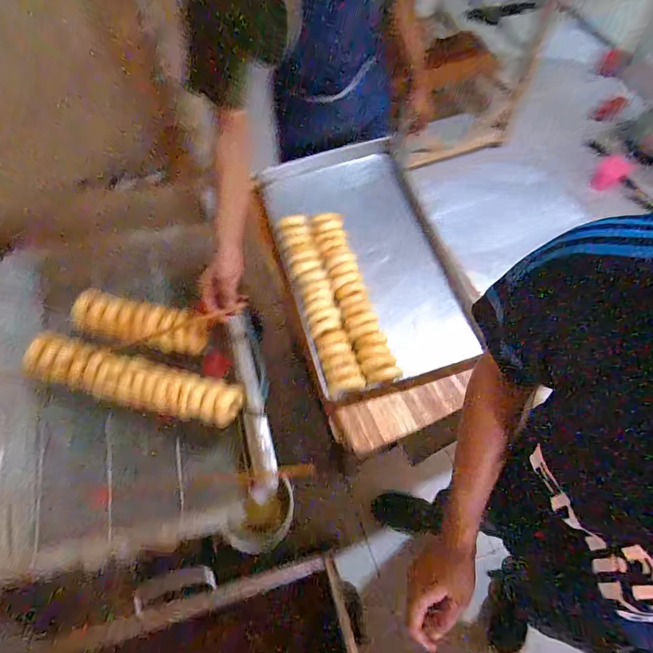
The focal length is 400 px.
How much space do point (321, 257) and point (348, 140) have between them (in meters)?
0.377

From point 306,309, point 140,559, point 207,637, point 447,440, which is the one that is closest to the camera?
point 207,637

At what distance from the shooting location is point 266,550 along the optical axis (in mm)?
678

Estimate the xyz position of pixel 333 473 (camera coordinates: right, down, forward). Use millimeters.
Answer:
(12, 276, 749)

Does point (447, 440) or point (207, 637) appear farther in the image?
point (447, 440)

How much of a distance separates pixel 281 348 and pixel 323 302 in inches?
5.63

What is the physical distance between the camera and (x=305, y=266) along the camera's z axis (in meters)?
0.919

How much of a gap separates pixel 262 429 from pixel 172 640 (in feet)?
1.101

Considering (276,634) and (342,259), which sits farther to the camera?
(342,259)

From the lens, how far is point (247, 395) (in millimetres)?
784

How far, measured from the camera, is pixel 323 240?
964mm

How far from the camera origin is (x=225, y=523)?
701 mm

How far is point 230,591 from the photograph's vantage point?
639 mm

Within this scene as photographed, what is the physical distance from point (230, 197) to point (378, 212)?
42.5cm

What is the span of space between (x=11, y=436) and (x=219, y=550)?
478mm

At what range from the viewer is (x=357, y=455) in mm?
771

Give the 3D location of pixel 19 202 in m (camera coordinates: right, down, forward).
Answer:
(-0.635, -0.258, 0.829)

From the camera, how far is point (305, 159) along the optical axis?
111.8cm

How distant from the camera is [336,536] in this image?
2.285 feet

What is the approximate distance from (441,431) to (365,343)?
0.230 m

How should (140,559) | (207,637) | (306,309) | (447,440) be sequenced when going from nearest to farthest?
(207,637) → (140,559) → (447,440) → (306,309)

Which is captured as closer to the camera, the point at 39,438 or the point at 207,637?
the point at 207,637

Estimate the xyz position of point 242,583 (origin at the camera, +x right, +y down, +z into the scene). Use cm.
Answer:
(-13.6, 41.5, 64.7)
